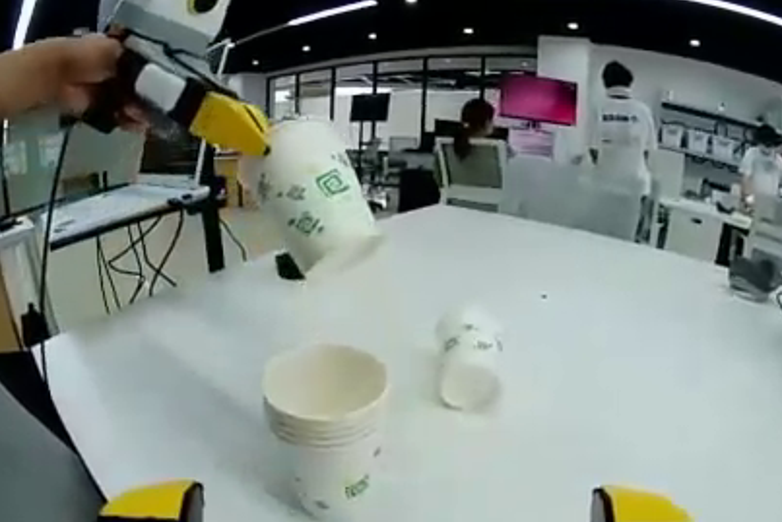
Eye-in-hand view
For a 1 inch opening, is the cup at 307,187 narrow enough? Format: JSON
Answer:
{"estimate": false}
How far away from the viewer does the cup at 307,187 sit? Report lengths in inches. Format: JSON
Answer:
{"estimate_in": 8.6}
